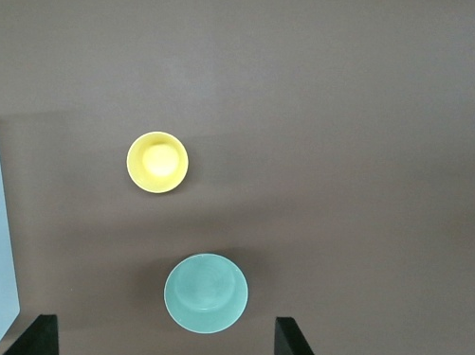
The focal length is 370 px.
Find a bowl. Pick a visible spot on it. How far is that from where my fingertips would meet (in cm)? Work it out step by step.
Where the fingertips would meet: at (168, 322), depth ≈ 16.4 cm
Bowl: at (207, 292), depth ≈ 56.7 cm
Forward = object depth − fingertip depth = 56.7 − 16.4 = 40.3 cm
Right of the fingertips ≈ 3.4 cm
Down from the fingertips ≈ 10.5 cm
Distance = √(forward² + right² + down²) = √(40.3² + 3.4² + 10.5²) = 41.8 cm
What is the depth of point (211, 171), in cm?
54.5
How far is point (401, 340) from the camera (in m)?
0.59
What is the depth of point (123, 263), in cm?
55.7
